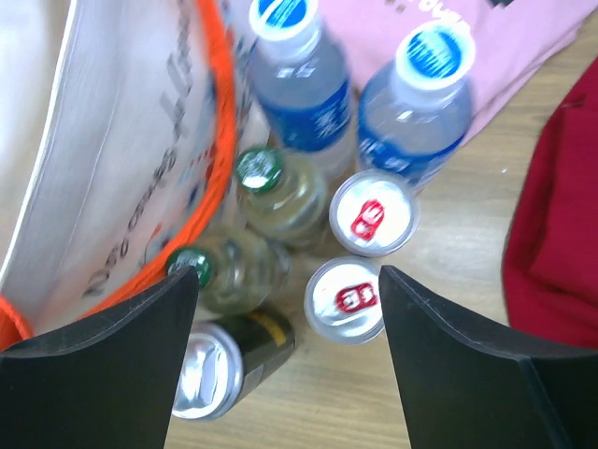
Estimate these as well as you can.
Which side edge of the image, left or right, would the red cloth at 551,254 reach first if pushed sideways along the shortest route out?
right

When the gripper slides sideways to push the Pocari Sweat bottle at 414,122, which side of the gripper trails, left or right, from the camera's view?
left

Is the pixel column number of the Pocari Sweat bottle at 414,122 higher than that of the image's centre column?
yes

